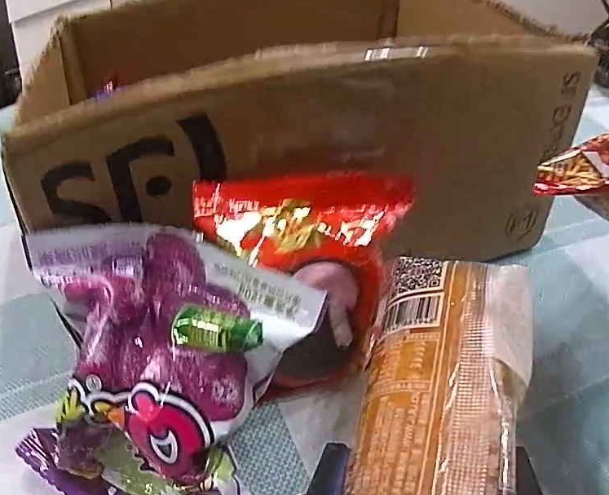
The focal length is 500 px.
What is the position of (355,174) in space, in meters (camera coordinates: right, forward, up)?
(0.014, 0.148, 0.022)

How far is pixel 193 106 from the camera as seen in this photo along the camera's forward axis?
129 mm

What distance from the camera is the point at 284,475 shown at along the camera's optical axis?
14.5cm

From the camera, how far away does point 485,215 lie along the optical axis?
7.58 inches

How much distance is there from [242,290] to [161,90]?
0.185ft

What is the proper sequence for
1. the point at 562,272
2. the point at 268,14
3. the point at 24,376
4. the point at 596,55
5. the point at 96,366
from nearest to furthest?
1. the point at 96,366
2. the point at 596,55
3. the point at 24,376
4. the point at 562,272
5. the point at 268,14

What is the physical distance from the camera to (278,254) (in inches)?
5.25

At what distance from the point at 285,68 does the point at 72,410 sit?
106 millimetres

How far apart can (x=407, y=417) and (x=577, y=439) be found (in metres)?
0.079

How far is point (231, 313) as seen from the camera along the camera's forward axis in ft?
0.410

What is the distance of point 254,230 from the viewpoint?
0.134 meters

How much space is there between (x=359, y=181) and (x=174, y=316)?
0.065 meters

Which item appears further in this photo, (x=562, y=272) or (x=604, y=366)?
(x=562, y=272)

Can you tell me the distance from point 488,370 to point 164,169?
0.101 m

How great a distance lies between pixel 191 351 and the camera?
12.5 centimetres

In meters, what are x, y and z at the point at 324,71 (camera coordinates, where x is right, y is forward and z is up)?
(0.003, 0.134, 0.049)

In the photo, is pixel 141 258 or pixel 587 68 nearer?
pixel 141 258

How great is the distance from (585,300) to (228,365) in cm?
15.5

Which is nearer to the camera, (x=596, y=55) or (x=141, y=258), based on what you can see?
(x=141, y=258)

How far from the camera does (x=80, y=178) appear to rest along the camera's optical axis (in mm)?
129

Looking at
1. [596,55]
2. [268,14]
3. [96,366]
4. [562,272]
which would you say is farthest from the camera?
[268,14]

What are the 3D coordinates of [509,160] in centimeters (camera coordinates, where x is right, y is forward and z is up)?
(7.5, 17.7, 3.5)

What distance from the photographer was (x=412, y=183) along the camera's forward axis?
0.153m
